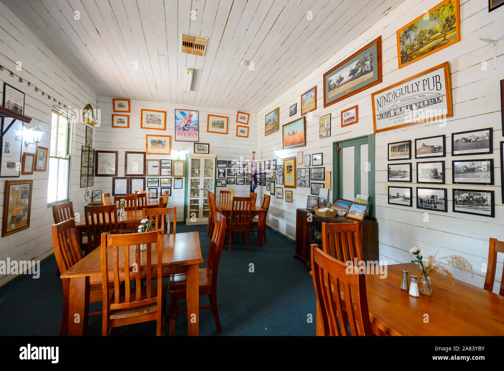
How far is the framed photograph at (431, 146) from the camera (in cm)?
224.8
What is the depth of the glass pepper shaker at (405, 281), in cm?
135.4
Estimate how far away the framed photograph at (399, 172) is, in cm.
257.2
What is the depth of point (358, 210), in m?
3.00
